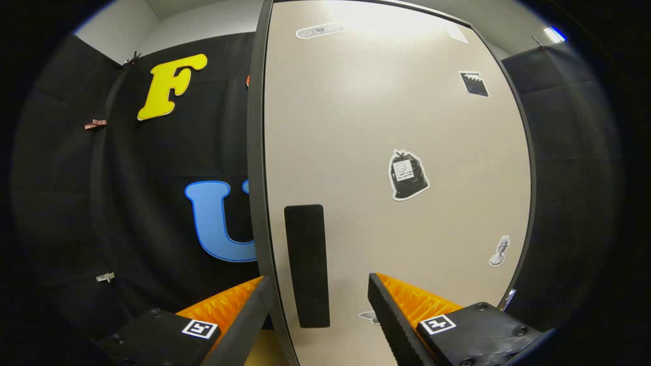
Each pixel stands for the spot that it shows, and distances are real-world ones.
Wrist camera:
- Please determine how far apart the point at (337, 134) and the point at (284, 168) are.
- Just about 5.9 cm.
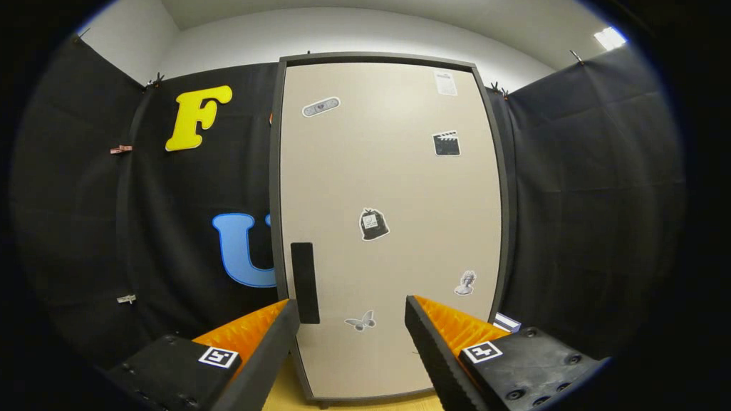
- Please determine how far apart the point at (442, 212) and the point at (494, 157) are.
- Just about 14.2 cm.
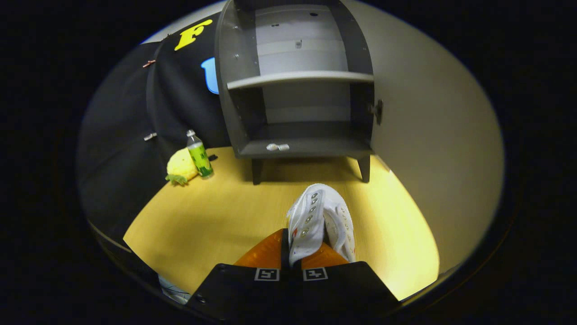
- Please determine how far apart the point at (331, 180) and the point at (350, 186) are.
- Just about 5.8 cm.
